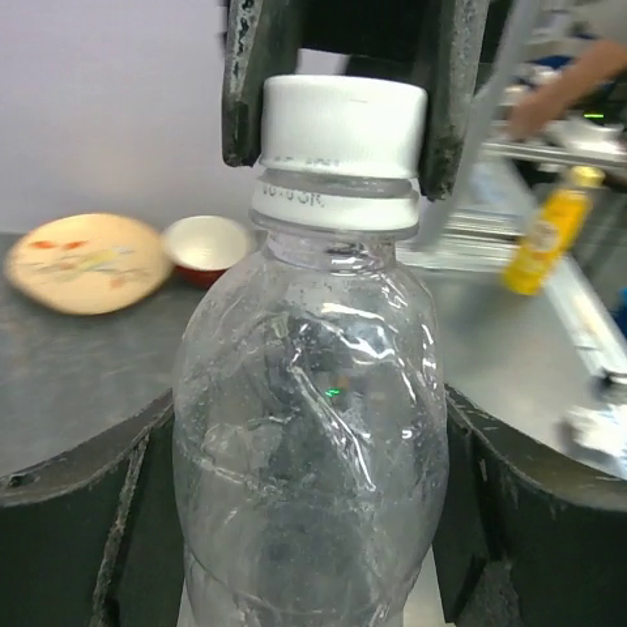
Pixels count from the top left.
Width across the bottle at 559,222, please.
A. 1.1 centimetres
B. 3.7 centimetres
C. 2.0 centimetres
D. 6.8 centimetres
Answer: D
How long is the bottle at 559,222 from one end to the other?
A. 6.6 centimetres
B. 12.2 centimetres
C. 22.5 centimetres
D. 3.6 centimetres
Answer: C
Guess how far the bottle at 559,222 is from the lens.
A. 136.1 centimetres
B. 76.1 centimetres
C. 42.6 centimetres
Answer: B
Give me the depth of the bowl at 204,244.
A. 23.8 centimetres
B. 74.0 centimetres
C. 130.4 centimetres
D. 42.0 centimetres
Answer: B
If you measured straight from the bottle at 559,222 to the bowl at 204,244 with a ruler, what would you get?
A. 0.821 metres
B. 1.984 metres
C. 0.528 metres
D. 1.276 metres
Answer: C
